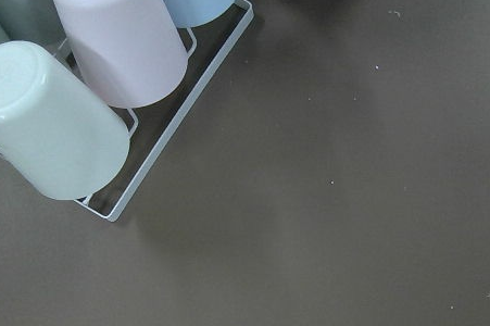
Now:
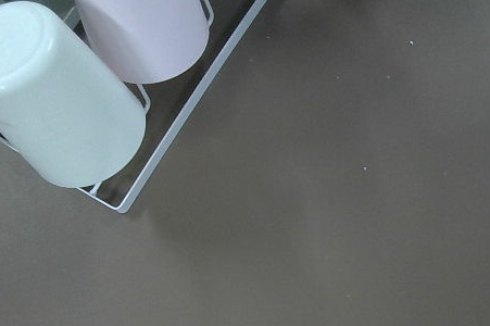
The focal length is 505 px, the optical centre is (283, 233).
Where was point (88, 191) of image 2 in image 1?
[81, 202]
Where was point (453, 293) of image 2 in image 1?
[410, 297]
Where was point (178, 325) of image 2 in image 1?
[161, 323]
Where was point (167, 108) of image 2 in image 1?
[154, 127]
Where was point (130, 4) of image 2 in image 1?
[114, 42]
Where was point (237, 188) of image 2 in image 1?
[216, 199]
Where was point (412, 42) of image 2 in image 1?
[377, 67]
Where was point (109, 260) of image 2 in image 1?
[99, 264]
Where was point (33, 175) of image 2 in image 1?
[31, 186]
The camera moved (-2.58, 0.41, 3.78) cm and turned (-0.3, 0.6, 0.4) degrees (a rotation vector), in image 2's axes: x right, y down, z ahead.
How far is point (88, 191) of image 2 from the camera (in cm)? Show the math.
Match in image 1: (81, 202)
Lens distortion: small
Without the rotation = (81, 202) rotated by (0.3, -0.6, -0.4) degrees = (75, 201)
Shift in x = 75 - 88 = -13 px
Pixels from centre = 75 - 283 = -208 px
Depth = (focal length * move right - pixels from centre * move ahead) / shift = (505 * (-2.58) - (-208) * 3.78) / (-13) = (-1302.9 - (-786.24)) / (-13) = -516.66 / (-13) = 39.7 cm
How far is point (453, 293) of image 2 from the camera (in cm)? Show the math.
Match in image 1: (410, 297)
Lens distortion: small
Without the rotation = (410, 297) rotated by (0.3, -0.6, -0.4) degrees = (405, 293)
Shift in x = 405 - 453 = -48 px
Pixels from centre = 405 - 283 = 122 px
Depth = (focal length * move right - pixels from centre * move ahead) / shift = (505 * (-2.58) - 122 * 3.78) / (-48) = (-1302.9 - 461.16) / (-48) = -1764.06 / (-48) = 36.8 cm
